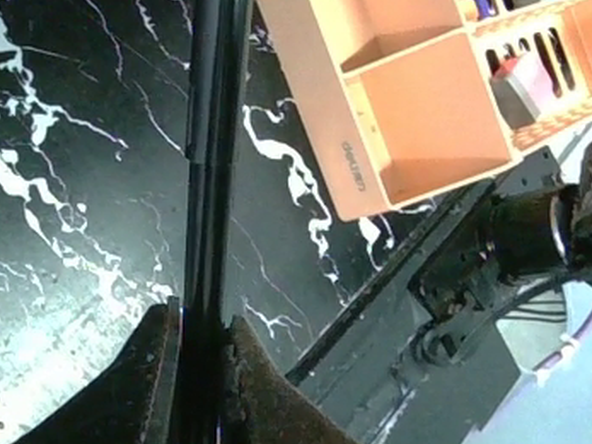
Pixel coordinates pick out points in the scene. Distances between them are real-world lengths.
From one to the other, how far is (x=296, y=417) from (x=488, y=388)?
473 mm

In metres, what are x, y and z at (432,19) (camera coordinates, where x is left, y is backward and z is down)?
(-0.079, -0.447, -0.119)

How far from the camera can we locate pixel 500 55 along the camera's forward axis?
0.598 m

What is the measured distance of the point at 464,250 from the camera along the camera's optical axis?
53.0 centimetres

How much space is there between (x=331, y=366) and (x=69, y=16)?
0.822 feet

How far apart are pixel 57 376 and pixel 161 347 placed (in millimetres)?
249

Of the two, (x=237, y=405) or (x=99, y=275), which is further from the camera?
(x=99, y=275)

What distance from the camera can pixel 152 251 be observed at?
38.5cm

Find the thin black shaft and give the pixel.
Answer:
(217,70)

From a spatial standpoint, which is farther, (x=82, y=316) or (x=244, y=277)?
(x=244, y=277)

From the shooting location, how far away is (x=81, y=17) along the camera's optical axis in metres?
0.381

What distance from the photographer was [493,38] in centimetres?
59.5

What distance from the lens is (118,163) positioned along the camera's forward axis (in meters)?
0.381

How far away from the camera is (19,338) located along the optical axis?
33.3cm

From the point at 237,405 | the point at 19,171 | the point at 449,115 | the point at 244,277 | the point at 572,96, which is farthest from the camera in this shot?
the point at 572,96

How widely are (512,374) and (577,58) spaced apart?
284 mm

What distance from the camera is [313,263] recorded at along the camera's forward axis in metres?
0.453

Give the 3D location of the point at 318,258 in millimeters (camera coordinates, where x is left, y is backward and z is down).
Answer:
(-12, -457, 23)
